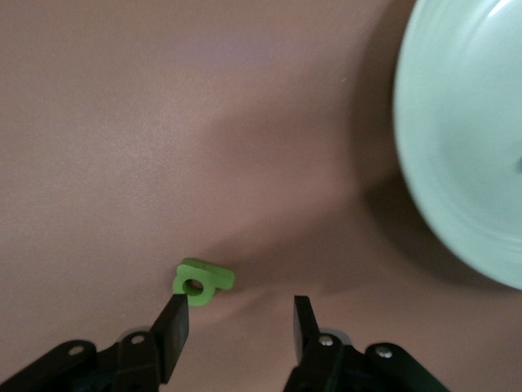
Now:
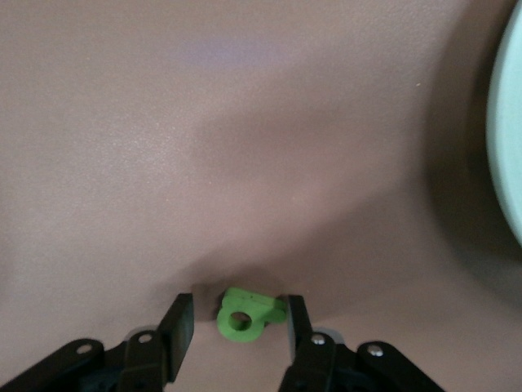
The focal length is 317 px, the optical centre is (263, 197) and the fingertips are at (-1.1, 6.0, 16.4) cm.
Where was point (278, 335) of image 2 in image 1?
[228, 301]
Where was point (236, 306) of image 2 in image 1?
[190, 274]
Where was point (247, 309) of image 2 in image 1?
[199, 277]
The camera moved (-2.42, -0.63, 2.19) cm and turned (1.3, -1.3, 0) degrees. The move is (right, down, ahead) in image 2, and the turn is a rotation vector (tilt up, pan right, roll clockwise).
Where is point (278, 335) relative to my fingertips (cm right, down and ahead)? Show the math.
Match in image 1: (228, 301)
Lens distortion: small
Corrected for the turn = (228, 301) rotated by (-1.3, 1.3, 0) degrees = (235, 309)
Disparity in x = 235 - 278 = -43 px
Pixels from centre = 235 - 263 = -28 px
Depth = (focal length · move right - pixels from centre · move ahead) / disparity = (317 · (-2.42) - (-28) · 2.19) / (-43) = (-767.14 - (-61.32)) / (-43) = -705.82 / (-43) = 16.4 cm
Right of the camera = (x - centre x) · depth / focal length = (278 - 263) · 16.4 / 317 = 0.8 cm
Down from the camera = (y - centre y) · depth / focal length = (335 - 197) · 16.4 / 317 = 7.1 cm
From the fingertips = (right, down, depth) - fingertips = (0.8, 7.1, 16.4) - (-1.1, 6.0, 16.4) = (1.9, 1.1, 0.0) cm
Between the fingers? maybe
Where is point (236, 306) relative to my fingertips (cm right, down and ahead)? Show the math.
Match in image 1: (190, 274)
Lens distortion: small
Corrected for the turn = (190, 274) rotated by (-1.3, 1.3, 0) degrees = (197, 281)
Disparity in x = 197 - 236 = -39 px
Pixels from centre = 197 - 263 = -66 px
Depth = (focal length · move right - pixels from centre · move ahead) / disparity = (317 · (-2.42) - (-66) · 2.19) / (-39) = (-767.14 - (-144.54)) / (-39) = -622.6 / (-39) = 16.0 cm
Right of the camera = (x - centre x) · depth / focal length = (236 - 263) · 16.0 / 317 = -1.4 cm
Down from the camera = (y - centre y) · depth / focal length = (306 - 197) · 16.0 / 317 = 5.5 cm
From the fingertips = (right, down, depth) - fingertips = (-1.4, 5.5, 16.0) - (-1.1, 6.0, 16.4) = (-0.3, -0.5, -0.4) cm
Between the fingers? yes
